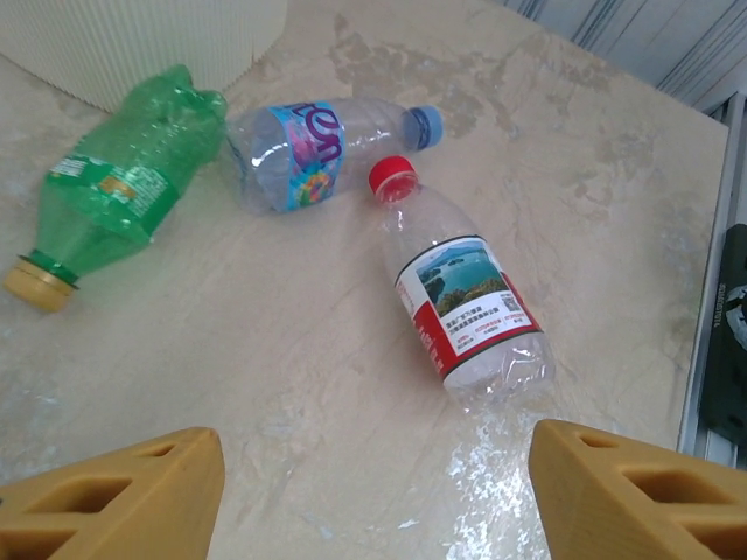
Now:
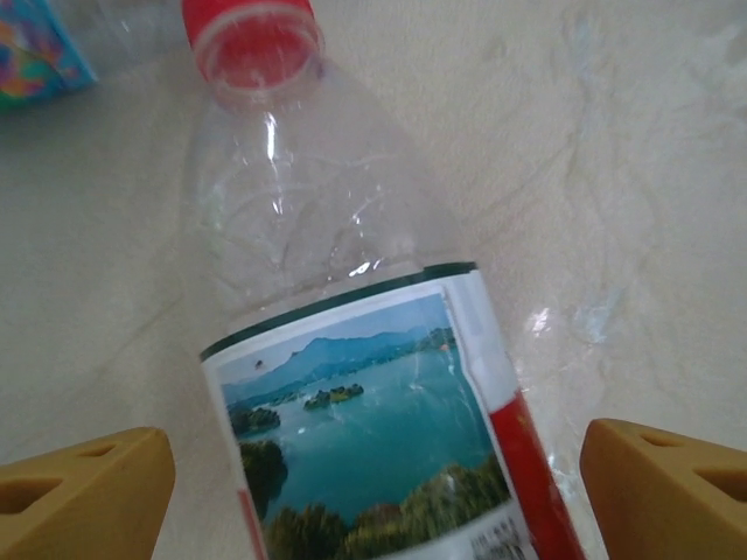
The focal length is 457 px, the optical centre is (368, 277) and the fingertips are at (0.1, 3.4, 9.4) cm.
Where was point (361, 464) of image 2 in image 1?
[466, 277]
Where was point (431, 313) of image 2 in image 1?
[477, 244]
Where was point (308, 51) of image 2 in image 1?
[414, 183]
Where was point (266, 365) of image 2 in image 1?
[433, 257]
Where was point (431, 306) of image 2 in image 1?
[477, 243]
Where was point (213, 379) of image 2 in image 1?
[410, 272]
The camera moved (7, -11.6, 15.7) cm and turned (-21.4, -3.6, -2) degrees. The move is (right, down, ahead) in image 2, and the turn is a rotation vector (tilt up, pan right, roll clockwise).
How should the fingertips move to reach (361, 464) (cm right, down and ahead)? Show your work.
Match in image 1: (466, 277)
Lens distortion: small
Corrected for the turn = (466, 277) rotated by (21.4, 3.6, 2) degrees = (508, 101)
Disparity in y = 101 - 464 = -363 px
Pixels from centre = 101 - 277 = -176 px
Depth = (focal length * move down - pixels from centre * move ahead) / disparity = (457 * (-11.6) - (-176) * 15.7) / (-363) = (-5301.2 - (-2763.2)) / (-363) = -2538 / (-363) = 7.0 cm
Right of the camera = (x - centre x) * depth / focal length = (361 - 368) * 7.0 / 457 = -0.1 cm
Down from the camera = (y - centre y) * depth / focal length = (464 - 277) * 7.0 / 457 = 2.9 cm
Offset = (right, down, depth) - fingertips = (-0.1, 2.9, 7.0) - (0.1, 3.4, 9.4) = (-0.2, -0.5, -2.4) cm
Between the fingers? maybe
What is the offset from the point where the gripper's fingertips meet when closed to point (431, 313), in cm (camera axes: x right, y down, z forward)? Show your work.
Match in image 1: (477, 244)
Lens distortion: small
Corrected for the turn = (477, 244) rotated by (21.4, 3.6, 2) degrees = (526, 61)
Disparity in y = 61 - 313 = -252 px
Pixels from centre = 61 - 277 = -216 px
Depth = (focal length * move down - pixels from centre * move ahead) / disparity = (457 * (-11.6) - (-216) * 15.7) / (-252) = (-5301.2 - (-3391.2)) / (-252) = -1910 / (-252) = 7.6 cm
Right of the camera = (x - centre x) * depth / focal length = (431 - 368) * 7.6 / 457 = 1.0 cm
Down from the camera = (y - centre y) * depth / focal length = (313 - 277) * 7.6 / 457 = 0.6 cm
Offset = (right, down, depth) - fingertips = (1.0, 0.6, 7.6) - (0.1, 3.4, 9.4) = (0.9, -2.8, -1.8) cm
Between the fingers? no
